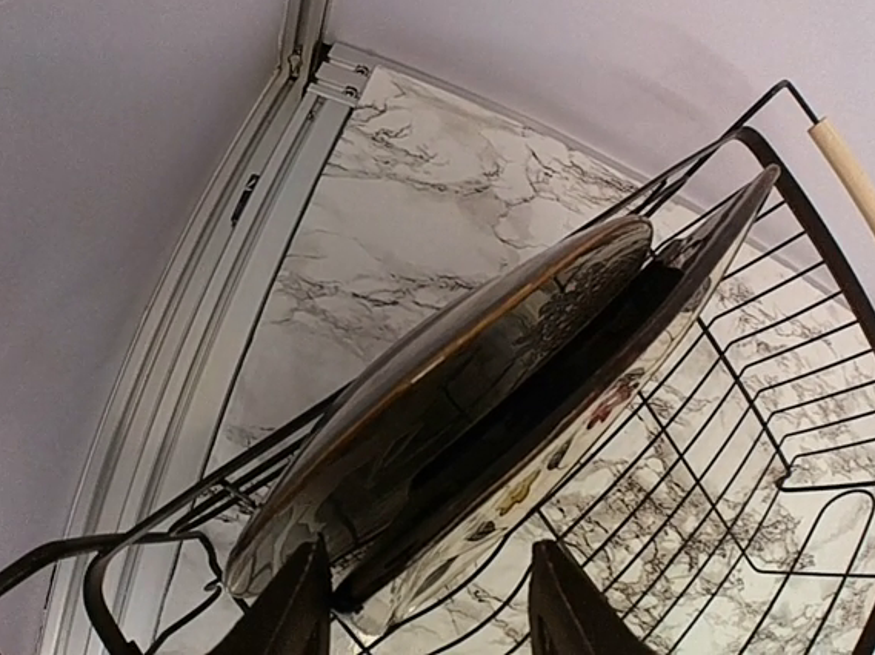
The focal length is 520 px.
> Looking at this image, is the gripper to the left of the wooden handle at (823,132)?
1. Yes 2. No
1. Yes
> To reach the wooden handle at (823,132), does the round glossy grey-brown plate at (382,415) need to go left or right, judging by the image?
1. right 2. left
1. right
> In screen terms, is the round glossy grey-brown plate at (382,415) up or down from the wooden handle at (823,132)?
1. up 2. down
2. down
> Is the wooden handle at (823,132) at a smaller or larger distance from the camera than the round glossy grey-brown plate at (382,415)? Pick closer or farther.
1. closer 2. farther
2. farther
